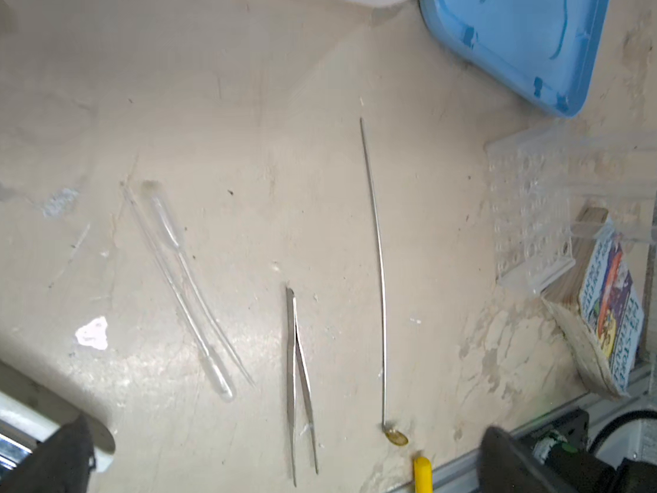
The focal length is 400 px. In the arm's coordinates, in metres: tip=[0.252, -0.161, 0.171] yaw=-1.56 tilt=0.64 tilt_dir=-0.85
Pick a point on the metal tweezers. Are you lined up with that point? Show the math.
Metal tweezers: pixel (296, 366)
Going straight down, the gripper lands at: (146, 300)
Gap right in the picture ≈ 0.103 m
Gap up in the picture ≈ -0.059 m
Picture right, in the arm's axes = (cos(yaw), sin(yaw)) = (cos(-1.56), sin(-1.56)) = (0.011, -1.000)
Picture up, in the arm's axes = (-sin(yaw), cos(yaw)) = (1.000, 0.011)
Move = gap right × picture right + gap up × picture up = 0.103 × (0.011, -1.000) + (-0.059) × (1.000, 0.011) = (-0.058, -0.104) m
New position = tip + move = (0.252, -0.161) + (-0.058, -0.104) = (0.194, -0.265) m
Distance to move = √((-0.058)² + (-0.104)²) = 0.119 m
Lined up (within 0.02 m)? 0.119 ≥ 0.02, so no
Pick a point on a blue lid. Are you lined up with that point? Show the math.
Blue lid: pixel (524, 35)
Going straight down, the gripper lands at: (146, 300)
Gap right in the picture ≈ 0.338 m
Gap up in the picture ≈ 0.193 m
Picture right, in the arm's axes = (cos(yaw), sin(yaw)) = (cos(-1.56), sin(-1.56)) = (0.011, -1.000)
Picture up, in the arm's axes = (-sin(yaw), cos(yaw)) = (1.000, 0.011)
Move = gap right × picture right + gap up × picture up = 0.338 × (0.011, -1.000) + 0.193 × (1.000, 0.011) = (0.197, -0.336) m
New position = tip + move = (0.252, -0.161) + (0.197, -0.336) = (0.449, -0.497) m
Distance to move = √(0.197² + (-0.336)²) = 0.389 m
Lined up (within 0.02 m)? 0.389 ≥ 0.02, so no
